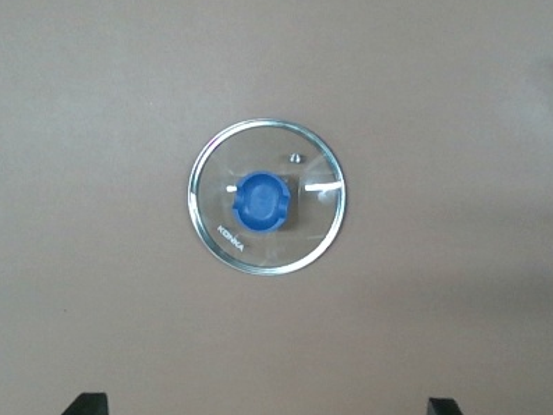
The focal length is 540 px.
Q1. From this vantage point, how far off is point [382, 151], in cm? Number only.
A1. 58.7

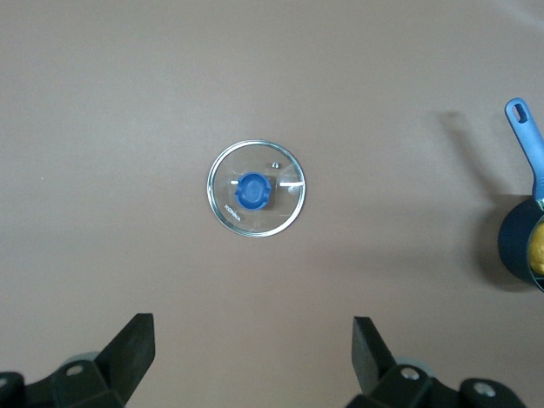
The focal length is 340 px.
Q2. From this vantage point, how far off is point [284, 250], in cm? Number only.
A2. 61.2

